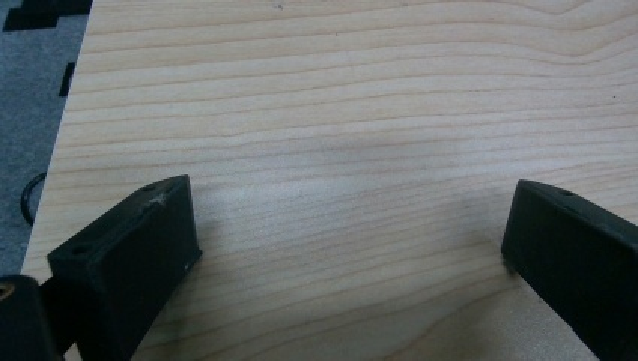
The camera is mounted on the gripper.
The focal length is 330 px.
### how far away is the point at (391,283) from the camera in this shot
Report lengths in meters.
0.097 m from the camera.

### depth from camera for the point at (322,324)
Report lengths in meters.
Around 0.093 m.

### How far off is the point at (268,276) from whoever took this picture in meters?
0.098 m or so.

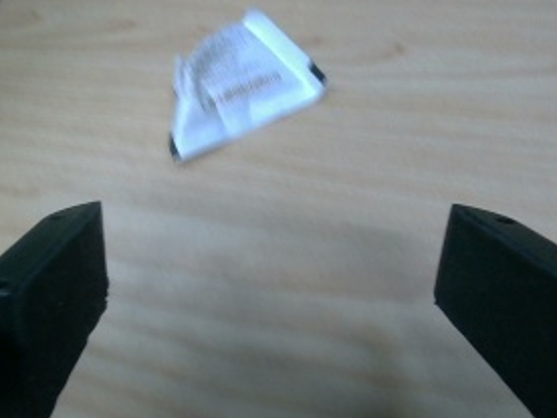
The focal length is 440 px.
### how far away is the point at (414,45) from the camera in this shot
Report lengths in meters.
0.185 m from the camera.

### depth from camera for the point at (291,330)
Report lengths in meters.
Around 0.123 m.

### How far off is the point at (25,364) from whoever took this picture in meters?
0.060 m or so.

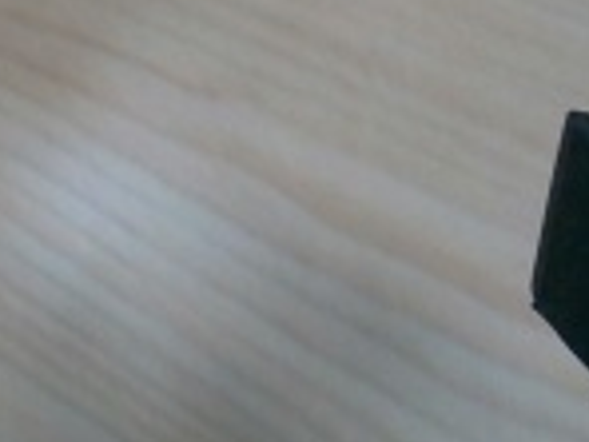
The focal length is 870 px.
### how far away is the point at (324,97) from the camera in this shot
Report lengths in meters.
0.221 m from the camera.

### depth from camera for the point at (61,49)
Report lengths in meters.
Around 0.215 m.

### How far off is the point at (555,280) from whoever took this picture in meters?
0.101 m or so.

